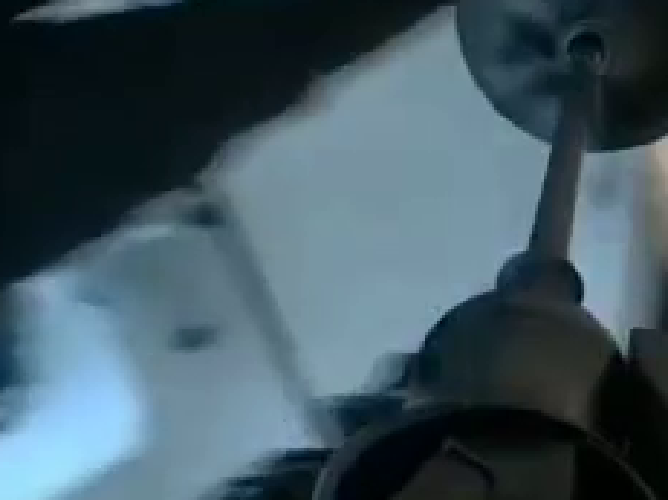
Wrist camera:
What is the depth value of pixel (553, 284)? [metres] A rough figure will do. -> 0.11 m.
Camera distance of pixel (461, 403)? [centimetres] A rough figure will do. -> 8 cm.
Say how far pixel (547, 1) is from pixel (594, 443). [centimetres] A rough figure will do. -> 11 cm.
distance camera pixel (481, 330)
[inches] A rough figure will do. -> 4 in.
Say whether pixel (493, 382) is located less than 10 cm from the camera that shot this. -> Yes.
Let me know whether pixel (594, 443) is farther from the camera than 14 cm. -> No.
